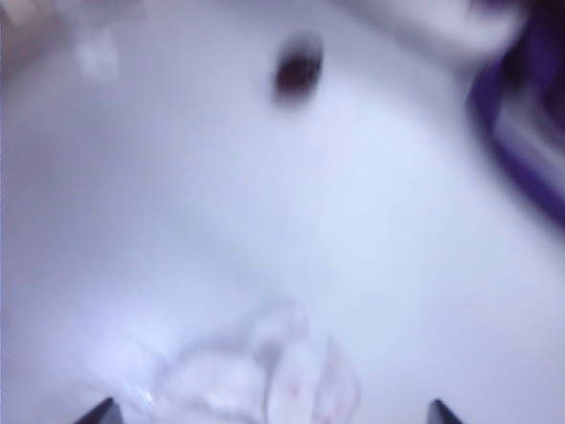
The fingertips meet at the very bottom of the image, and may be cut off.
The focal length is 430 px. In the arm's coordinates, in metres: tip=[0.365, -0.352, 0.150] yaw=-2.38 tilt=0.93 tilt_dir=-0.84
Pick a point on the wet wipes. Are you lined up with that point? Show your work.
Wet wipes: pixel (259, 392)
Spot straight below the gripper: (278, 416)
Error right in the image ≈ -0.009 m
Error up in the image ≈ 0.010 m
Image right, in the arm's axes = (cos(yaw), sin(yaw)) = (cos(-2.38), sin(-2.38)) = (-0.724, -0.690)
Image up, in the arm's axes = (-sin(yaw), cos(yaw)) = (0.690, -0.724)
Move = error right × image right + error up × image up = -0.009 × (-0.724, -0.690) + 0.010 × (0.690, -0.724) = (0.013, -0.001) m
Goal = tip + move = (0.365, -0.352) + (0.013, -0.001) = (0.378, -0.353) m
Distance to move = √(0.013² + (-0.001)²) = 0.013 m
Lined up (within 0.02 m)? 0.013 < 0.02, so yes
